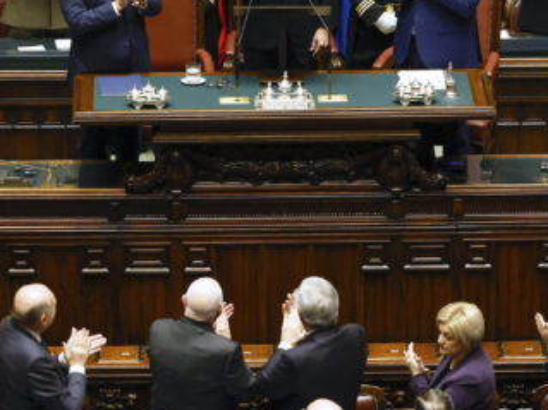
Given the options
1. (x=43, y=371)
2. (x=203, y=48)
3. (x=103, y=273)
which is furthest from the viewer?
(x=203, y=48)

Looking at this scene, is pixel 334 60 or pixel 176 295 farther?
pixel 334 60

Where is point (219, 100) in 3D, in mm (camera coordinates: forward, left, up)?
(17967, 250, 476)

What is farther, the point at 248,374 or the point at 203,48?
the point at 203,48

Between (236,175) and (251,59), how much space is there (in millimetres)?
3481

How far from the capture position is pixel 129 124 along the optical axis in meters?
18.0

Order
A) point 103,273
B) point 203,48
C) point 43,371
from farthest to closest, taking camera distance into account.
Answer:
point 203,48 > point 103,273 > point 43,371

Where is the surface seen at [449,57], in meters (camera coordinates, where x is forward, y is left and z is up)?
(19.90, -0.88, 0.74)

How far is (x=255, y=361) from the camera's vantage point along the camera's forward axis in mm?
17520

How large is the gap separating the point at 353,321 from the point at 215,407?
2551 millimetres

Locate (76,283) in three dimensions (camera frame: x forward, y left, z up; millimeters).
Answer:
(17988, 898, -359)

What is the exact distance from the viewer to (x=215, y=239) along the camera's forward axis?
17.9 m

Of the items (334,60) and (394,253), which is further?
(334,60)

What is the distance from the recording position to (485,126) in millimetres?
20215

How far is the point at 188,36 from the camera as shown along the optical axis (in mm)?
20981

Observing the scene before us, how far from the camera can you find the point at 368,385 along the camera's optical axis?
55.8ft

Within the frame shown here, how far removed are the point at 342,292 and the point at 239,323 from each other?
19.4 inches

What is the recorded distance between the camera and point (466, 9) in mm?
19619

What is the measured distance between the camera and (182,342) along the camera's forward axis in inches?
608

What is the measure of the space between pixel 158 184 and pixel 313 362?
2.60m

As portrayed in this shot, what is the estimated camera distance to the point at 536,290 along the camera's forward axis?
18.0 m

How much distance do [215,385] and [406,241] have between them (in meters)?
2.60

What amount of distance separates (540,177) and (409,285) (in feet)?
2.63
